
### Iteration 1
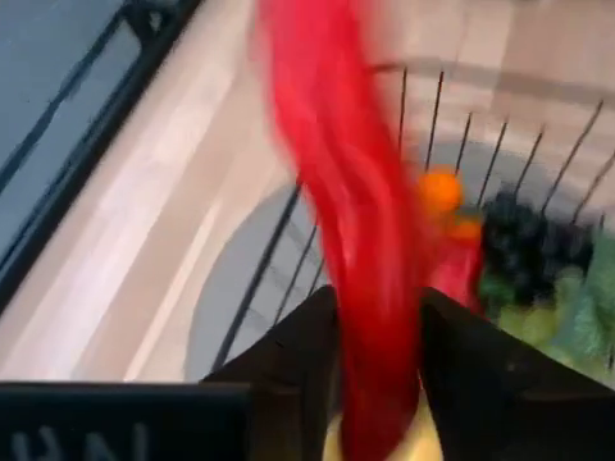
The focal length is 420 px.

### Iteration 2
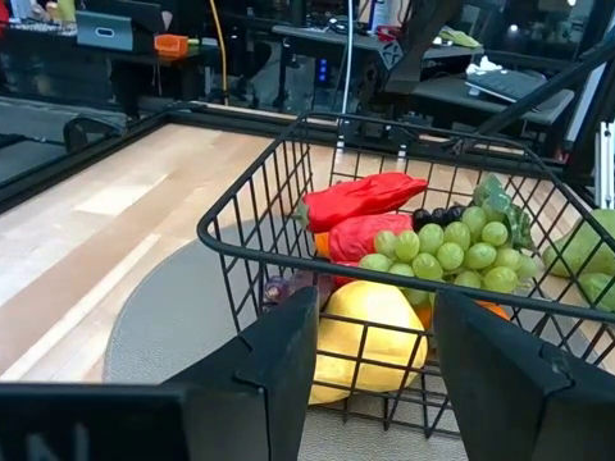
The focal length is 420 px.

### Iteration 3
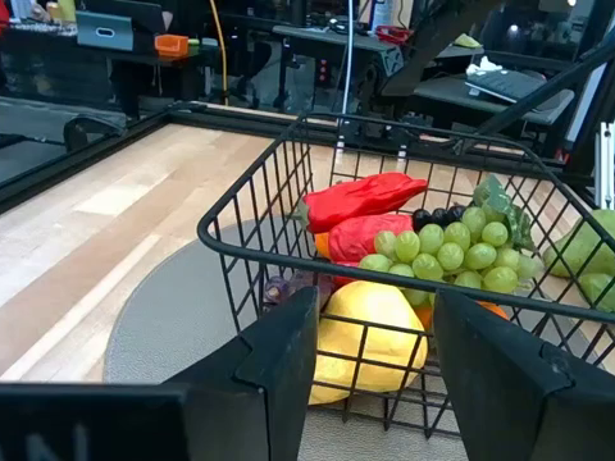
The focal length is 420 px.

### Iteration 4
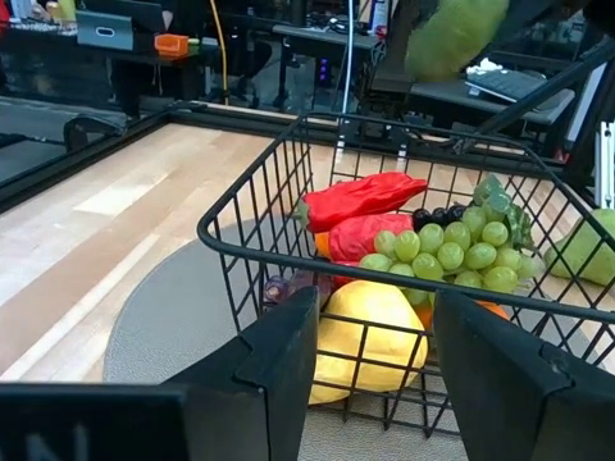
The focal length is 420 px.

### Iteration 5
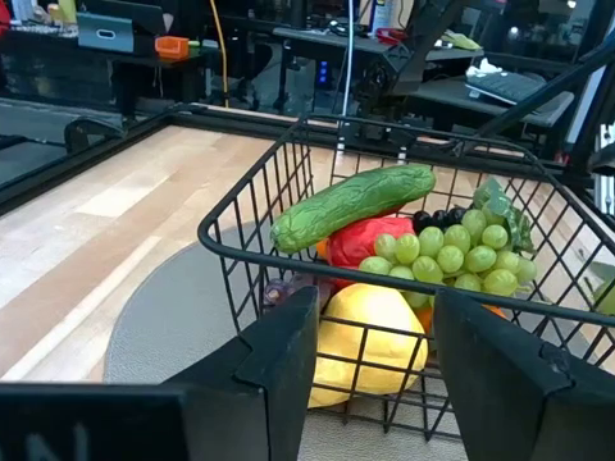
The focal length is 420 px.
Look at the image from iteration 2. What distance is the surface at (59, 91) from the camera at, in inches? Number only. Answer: 130.9
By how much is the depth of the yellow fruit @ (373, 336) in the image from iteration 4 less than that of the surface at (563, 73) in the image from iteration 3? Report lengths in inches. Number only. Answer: 15.6
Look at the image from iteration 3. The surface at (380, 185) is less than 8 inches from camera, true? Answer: no
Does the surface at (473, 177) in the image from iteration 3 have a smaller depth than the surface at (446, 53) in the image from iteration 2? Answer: yes
